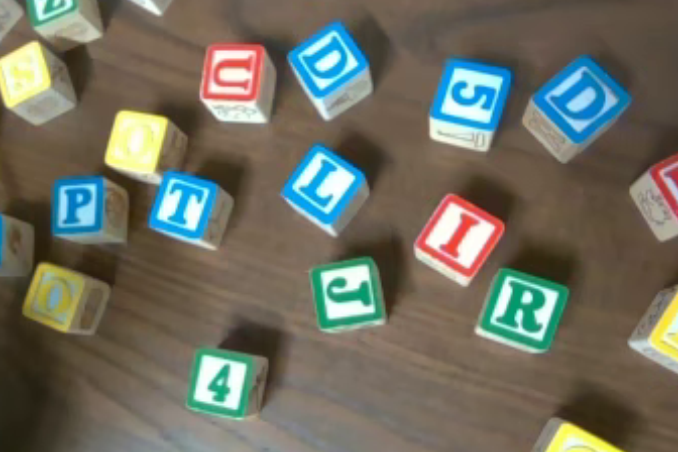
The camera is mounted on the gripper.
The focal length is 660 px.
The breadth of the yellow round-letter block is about 0.041 metres.
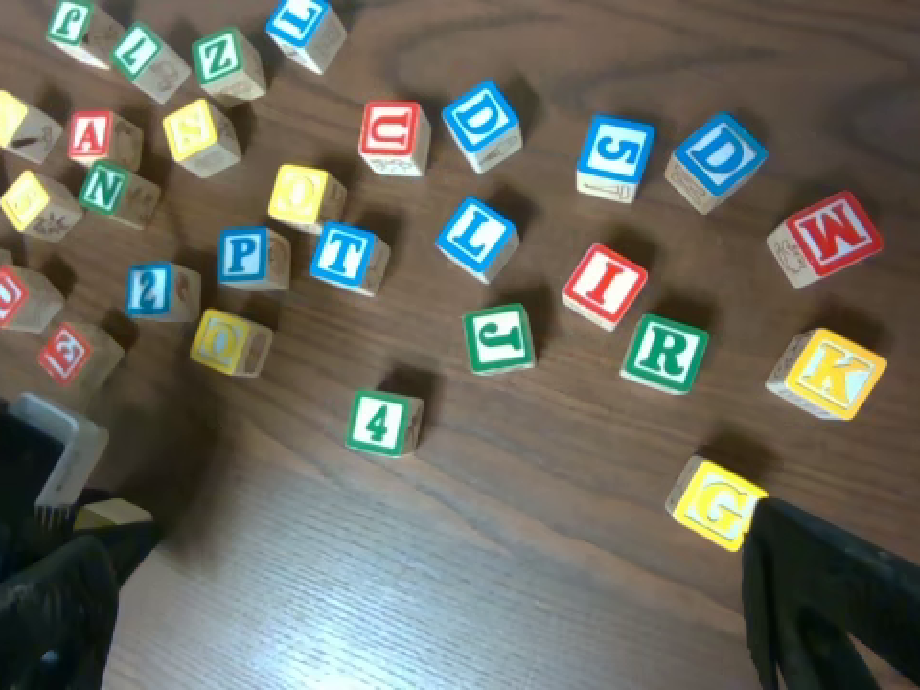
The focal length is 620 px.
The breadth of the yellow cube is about 0.041 metres.
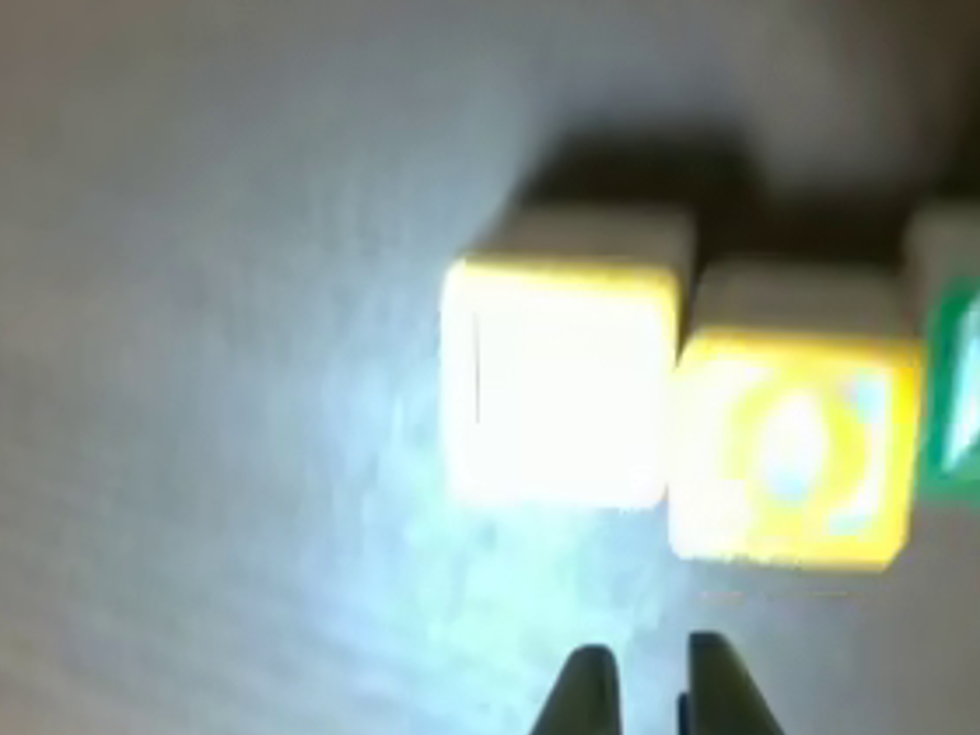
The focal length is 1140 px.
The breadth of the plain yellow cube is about 0.029 metres.
